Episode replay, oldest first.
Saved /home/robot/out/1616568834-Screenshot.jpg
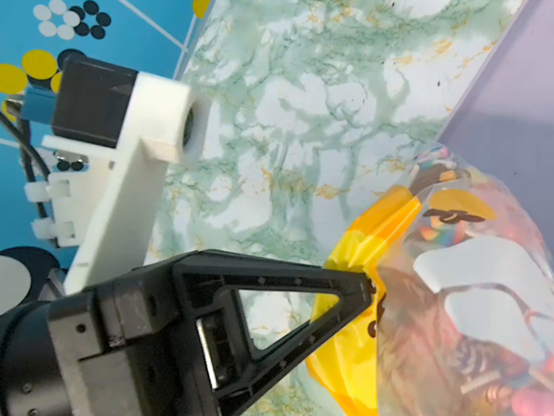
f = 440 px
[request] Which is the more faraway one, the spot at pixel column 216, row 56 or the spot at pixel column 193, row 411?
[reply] spot at pixel column 216, row 56
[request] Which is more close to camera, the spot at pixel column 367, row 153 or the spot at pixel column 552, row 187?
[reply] spot at pixel column 552, row 187
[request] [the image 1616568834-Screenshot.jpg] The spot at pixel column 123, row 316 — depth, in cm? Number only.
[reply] 18.6
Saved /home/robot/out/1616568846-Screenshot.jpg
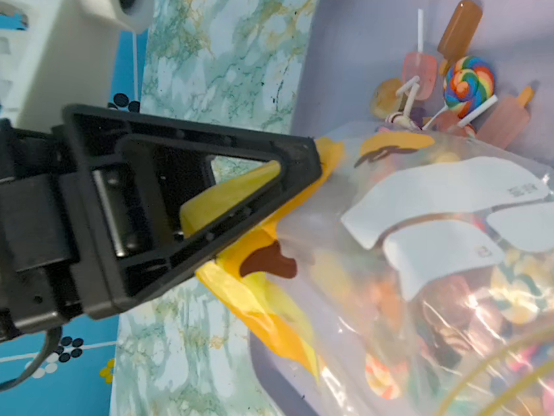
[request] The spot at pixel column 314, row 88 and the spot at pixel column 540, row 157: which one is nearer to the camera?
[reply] spot at pixel column 540, row 157
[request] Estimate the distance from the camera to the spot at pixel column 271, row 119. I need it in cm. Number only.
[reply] 36.1
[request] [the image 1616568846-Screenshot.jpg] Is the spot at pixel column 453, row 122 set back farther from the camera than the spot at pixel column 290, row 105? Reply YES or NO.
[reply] NO
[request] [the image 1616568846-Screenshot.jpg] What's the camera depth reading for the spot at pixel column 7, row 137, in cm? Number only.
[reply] 18.7
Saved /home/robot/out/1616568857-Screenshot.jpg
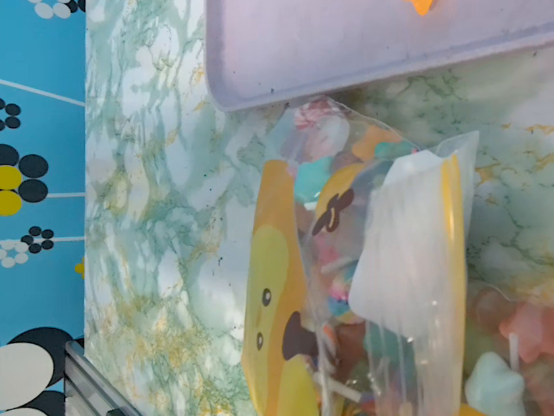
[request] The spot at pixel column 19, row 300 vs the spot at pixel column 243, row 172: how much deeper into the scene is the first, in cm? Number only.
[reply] 38.0
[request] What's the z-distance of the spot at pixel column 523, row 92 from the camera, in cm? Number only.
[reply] 14.3
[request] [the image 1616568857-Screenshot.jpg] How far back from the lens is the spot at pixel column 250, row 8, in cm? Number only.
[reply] 30.5
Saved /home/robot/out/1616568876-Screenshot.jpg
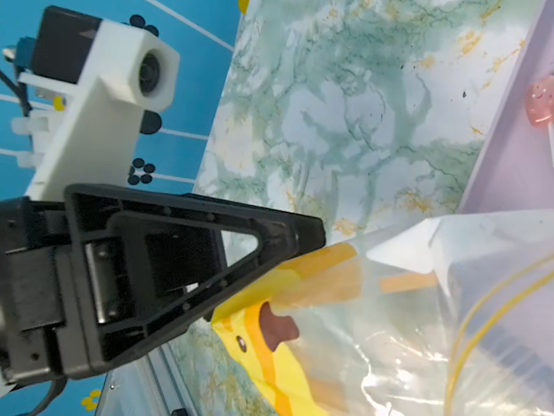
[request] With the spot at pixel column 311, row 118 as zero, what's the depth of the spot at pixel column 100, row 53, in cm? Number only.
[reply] -13.2
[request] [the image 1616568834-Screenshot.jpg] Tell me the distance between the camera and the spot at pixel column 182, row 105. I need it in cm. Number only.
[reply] 20.7
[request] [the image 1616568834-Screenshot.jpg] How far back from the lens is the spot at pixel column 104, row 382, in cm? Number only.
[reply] 18.2
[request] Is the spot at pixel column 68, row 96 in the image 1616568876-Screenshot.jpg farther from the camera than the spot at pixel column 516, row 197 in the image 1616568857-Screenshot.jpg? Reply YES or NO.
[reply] YES
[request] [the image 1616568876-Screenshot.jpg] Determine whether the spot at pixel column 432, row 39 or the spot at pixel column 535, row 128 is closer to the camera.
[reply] spot at pixel column 535, row 128
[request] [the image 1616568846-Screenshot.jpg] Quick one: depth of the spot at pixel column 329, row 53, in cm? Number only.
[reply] 30.5
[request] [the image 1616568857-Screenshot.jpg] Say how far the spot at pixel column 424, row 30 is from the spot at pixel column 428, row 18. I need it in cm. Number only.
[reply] 0.5
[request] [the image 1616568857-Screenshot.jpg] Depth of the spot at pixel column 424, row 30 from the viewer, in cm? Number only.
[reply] 18.2
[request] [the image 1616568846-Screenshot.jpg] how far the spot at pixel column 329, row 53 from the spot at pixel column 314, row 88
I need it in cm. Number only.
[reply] 2.5
